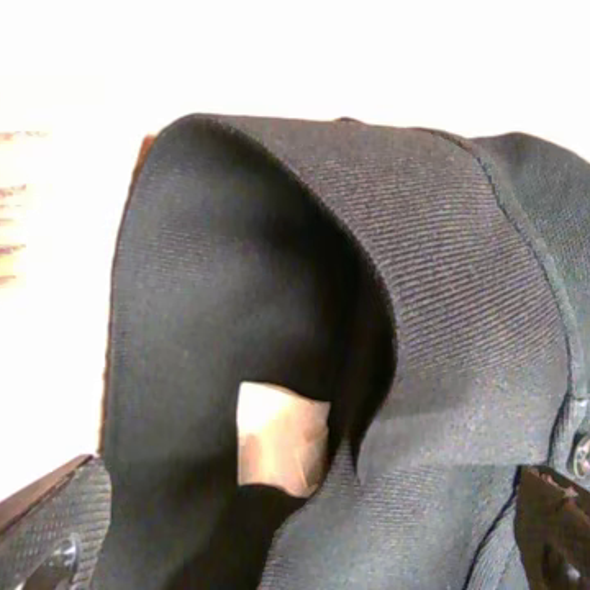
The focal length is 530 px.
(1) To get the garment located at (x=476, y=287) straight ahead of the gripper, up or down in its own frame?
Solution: up
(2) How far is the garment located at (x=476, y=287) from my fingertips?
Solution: 0.051 m
